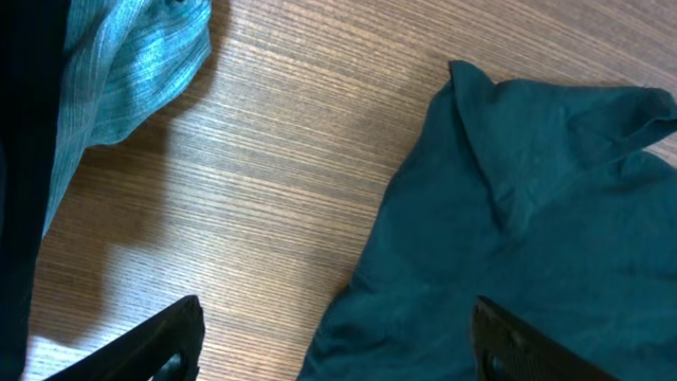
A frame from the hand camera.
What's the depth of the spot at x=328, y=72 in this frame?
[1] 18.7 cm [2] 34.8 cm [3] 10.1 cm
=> 1
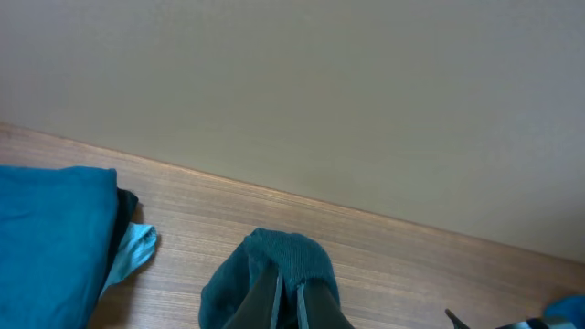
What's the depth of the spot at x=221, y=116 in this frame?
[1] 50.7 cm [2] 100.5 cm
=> 1
